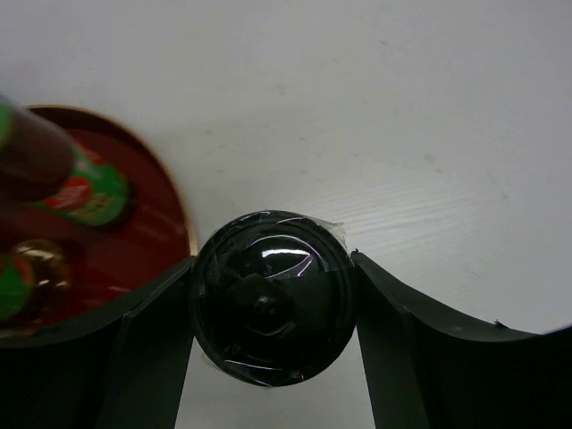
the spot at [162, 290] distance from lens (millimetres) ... 102
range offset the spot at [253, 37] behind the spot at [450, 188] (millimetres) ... 53
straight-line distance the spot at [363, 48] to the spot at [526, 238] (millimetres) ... 215
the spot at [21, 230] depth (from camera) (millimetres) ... 304
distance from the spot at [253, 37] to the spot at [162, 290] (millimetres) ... 306
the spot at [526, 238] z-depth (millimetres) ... 270
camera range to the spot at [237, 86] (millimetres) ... 325
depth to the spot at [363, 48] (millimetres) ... 325
